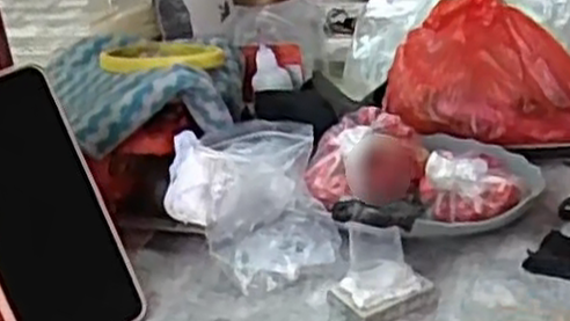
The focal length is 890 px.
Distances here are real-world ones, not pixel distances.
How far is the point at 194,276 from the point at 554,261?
0.220m

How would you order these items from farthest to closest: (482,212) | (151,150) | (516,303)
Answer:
1. (151,150)
2. (482,212)
3. (516,303)

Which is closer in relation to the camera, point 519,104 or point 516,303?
point 516,303

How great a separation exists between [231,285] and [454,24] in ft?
0.838

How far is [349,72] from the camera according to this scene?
76.5 centimetres

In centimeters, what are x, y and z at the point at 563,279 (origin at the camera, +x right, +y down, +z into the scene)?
(16.0, 6.8, 50.8)

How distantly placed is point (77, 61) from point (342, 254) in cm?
30.5

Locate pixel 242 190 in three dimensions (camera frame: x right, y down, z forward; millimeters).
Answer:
(-26, 19, 572)

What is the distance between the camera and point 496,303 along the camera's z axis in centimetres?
49.5

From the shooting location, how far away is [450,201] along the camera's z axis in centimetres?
57.2

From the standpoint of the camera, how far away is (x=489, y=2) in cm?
61.9

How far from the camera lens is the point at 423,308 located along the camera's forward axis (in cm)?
50.2

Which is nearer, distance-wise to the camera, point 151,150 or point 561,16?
point 151,150

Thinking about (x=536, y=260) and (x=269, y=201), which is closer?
(x=536, y=260)

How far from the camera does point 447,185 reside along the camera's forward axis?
0.569 metres

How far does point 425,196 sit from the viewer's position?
599 mm

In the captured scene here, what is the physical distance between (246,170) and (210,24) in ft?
0.869

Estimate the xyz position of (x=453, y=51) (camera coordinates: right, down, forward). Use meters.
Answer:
(0.122, -0.079, 0.638)

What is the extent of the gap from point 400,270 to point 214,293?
113 mm

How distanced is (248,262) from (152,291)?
0.203ft

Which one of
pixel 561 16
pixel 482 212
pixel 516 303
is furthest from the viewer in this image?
pixel 561 16

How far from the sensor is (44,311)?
502 mm

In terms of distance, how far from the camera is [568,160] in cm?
62.4
